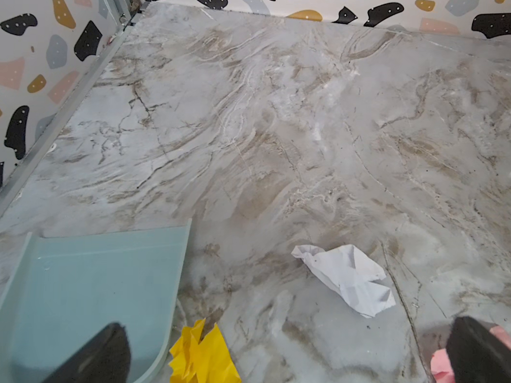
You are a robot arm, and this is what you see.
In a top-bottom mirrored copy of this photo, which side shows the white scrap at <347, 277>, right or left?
Right.
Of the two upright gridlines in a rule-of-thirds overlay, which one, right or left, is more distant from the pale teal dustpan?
Right.
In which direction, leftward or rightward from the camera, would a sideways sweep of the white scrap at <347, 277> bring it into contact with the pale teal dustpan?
Leftward.
